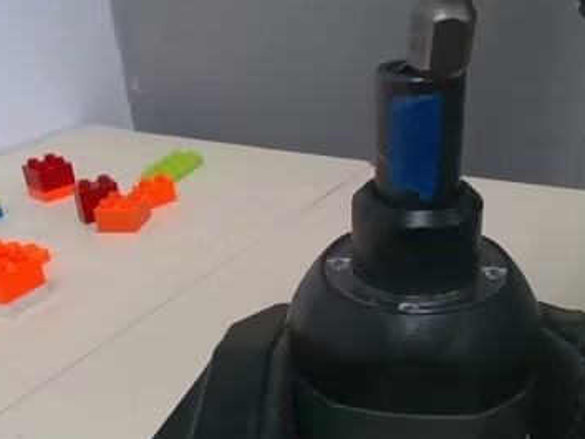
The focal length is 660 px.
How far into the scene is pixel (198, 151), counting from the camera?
674 millimeters.
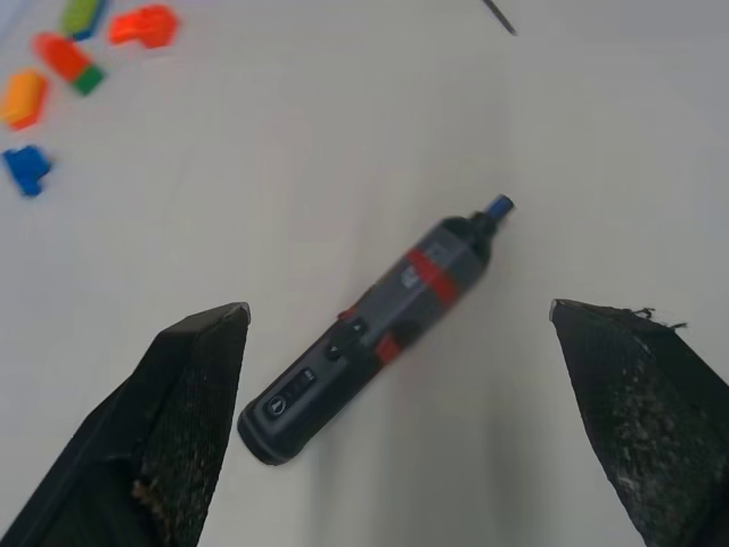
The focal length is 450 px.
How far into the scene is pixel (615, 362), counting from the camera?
78 millimeters.
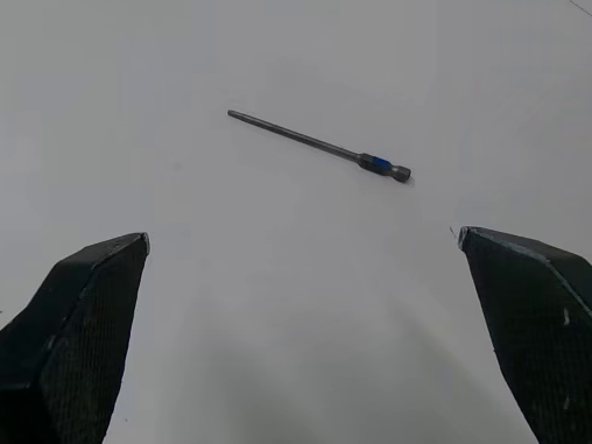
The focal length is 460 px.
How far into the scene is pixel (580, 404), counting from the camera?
68 millimeters.
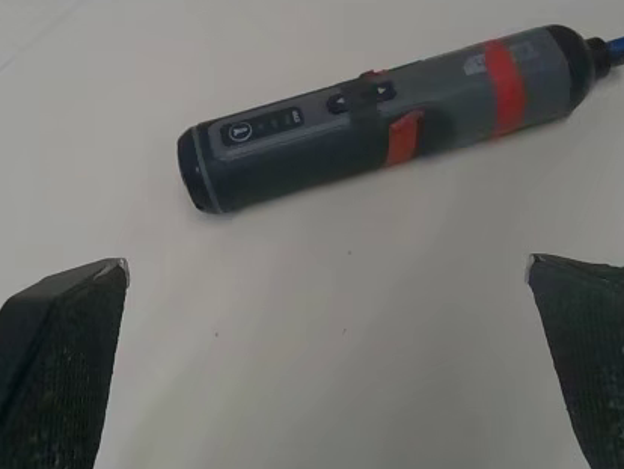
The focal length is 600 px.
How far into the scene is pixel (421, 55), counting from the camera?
253 millimeters.
